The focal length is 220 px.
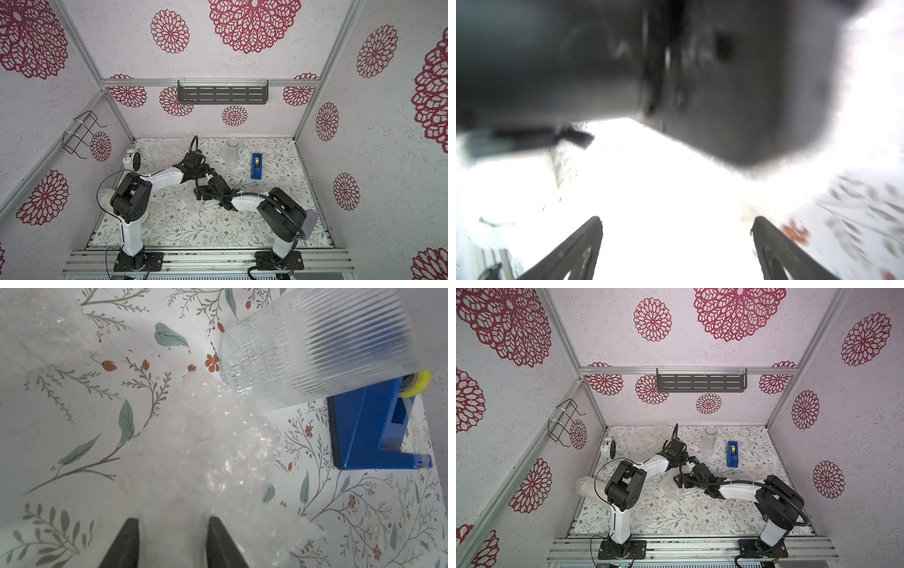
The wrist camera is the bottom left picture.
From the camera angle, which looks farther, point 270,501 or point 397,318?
point 270,501

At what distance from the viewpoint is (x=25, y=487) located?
4.02 inches

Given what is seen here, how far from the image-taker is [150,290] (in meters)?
0.150

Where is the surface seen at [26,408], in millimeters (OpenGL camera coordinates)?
(-111, 10, -103)

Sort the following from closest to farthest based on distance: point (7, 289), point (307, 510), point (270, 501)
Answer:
point (7, 289) < point (270, 501) < point (307, 510)

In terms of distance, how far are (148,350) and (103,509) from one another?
0.105 m

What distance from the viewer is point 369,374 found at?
15.1 centimetres

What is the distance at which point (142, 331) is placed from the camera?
0.145 metres

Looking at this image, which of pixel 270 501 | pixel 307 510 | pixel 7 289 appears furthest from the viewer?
pixel 307 510

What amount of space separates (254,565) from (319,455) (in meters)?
0.126

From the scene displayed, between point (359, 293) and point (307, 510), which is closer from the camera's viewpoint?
point (359, 293)

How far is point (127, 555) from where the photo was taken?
7.2 centimetres

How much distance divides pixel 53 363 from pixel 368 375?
0.632 ft

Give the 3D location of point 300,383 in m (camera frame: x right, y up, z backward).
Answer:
(0.052, 0.031, -0.168)

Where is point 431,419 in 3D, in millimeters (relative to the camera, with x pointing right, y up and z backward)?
(339, 19, -447)

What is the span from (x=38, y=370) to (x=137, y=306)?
3.09 inches

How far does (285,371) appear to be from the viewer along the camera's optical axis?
166mm

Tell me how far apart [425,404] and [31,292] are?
559mm

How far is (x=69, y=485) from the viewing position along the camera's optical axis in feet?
0.377

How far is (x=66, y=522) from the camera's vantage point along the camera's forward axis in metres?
0.113

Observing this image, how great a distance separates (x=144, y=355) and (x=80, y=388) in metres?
0.048

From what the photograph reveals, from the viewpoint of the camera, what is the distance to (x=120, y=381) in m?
0.134

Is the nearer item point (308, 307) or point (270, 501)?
point (308, 307)
